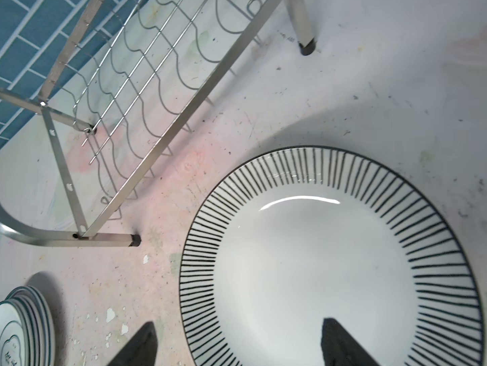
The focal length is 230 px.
<question>How much does the wrist need to advance for the fingertips to be even with the striped plate at x=327, y=269? Round it. Reply in plain English.</question>
<answer>About 8 cm, forward only.</answer>
<question>How far must the arm move sideways so the gripper is aligned with the striped plate at x=327, y=269? Round it. Reply in plain English.</question>
<answer>About 8 cm to the right.</answer>
